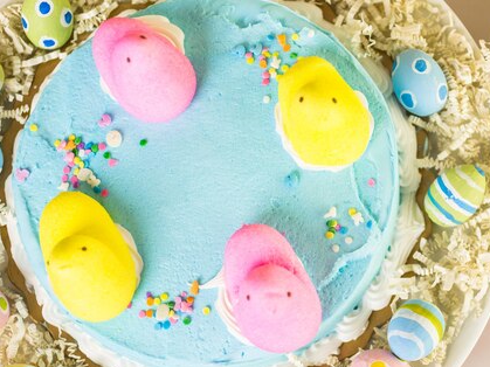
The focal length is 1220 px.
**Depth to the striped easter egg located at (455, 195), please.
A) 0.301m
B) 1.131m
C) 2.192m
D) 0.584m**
D)

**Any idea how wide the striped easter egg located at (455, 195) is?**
0.025m.

